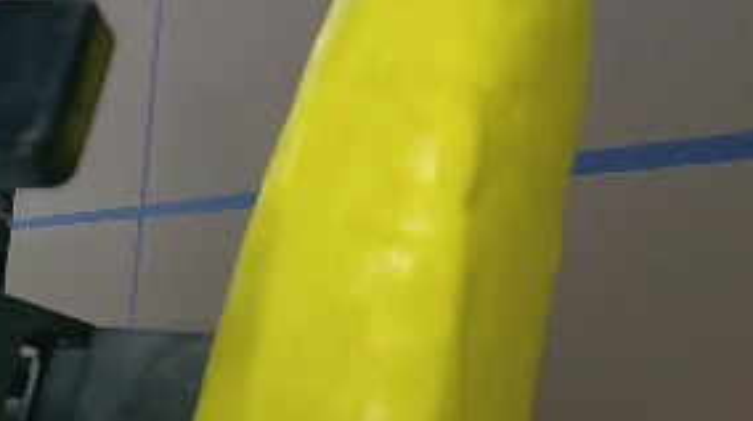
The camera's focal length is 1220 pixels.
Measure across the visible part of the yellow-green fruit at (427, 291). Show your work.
Actual span: about 3.6 cm
Edges: (237, 267), (547, 307)
Span in the image = sqrt((547 - 237)^2 + (307 - 267)^2) = 313 px
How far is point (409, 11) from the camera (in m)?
0.145
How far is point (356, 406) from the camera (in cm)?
12.6
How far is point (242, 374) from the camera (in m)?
0.137
